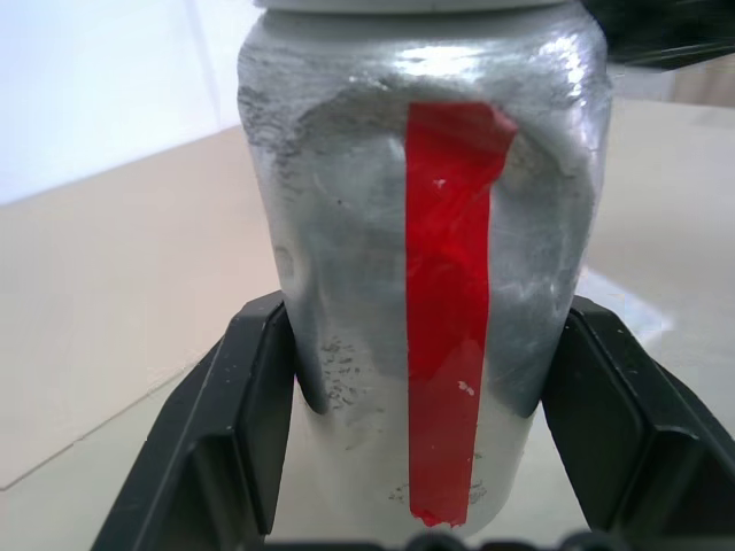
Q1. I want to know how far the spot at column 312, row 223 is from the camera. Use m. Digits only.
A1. 0.061

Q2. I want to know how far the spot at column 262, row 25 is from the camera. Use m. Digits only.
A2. 0.060

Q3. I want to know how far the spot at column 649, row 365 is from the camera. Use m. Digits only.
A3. 0.066

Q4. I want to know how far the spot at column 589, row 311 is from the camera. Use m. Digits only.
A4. 0.077

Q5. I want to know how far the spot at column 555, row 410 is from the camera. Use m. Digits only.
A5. 0.082

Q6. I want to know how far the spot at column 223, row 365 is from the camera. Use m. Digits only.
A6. 0.069

